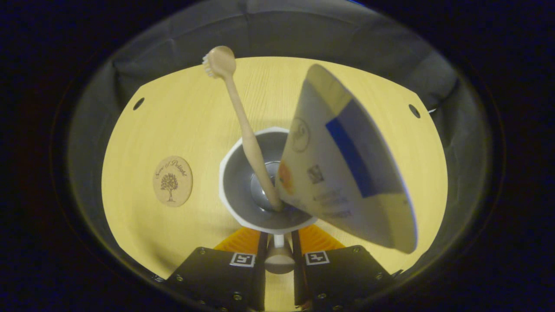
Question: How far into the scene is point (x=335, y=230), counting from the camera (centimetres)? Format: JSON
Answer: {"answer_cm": 15.7}

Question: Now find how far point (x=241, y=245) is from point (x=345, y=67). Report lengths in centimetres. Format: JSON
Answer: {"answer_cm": 46.9}

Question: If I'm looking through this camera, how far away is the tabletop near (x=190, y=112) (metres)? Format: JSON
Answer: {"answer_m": 0.219}

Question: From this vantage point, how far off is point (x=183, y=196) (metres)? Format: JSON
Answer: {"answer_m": 0.169}

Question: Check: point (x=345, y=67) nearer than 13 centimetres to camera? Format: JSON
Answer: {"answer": false}

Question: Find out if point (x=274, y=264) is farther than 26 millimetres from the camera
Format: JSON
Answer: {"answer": true}

